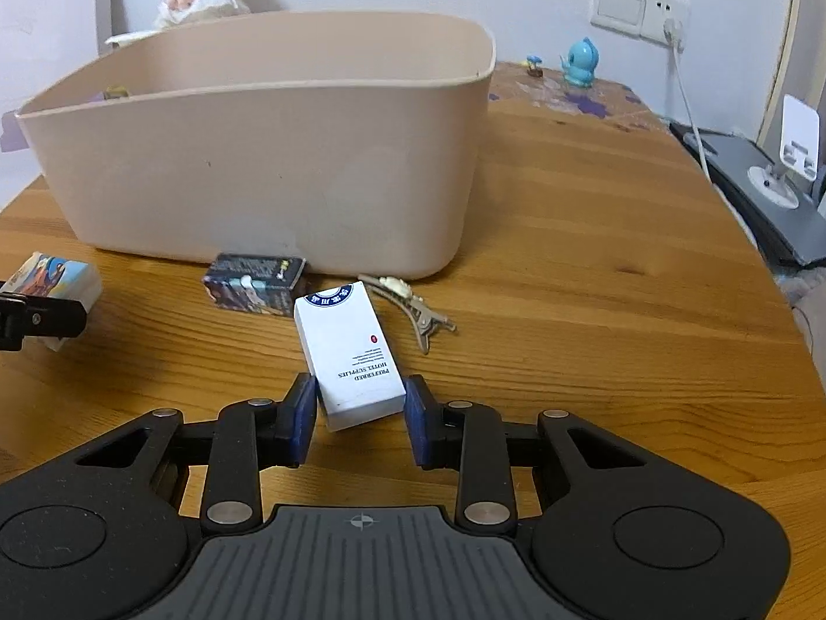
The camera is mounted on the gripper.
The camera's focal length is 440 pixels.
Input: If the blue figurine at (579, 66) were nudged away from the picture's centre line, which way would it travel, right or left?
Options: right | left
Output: right
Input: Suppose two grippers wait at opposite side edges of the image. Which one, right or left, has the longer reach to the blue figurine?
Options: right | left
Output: left
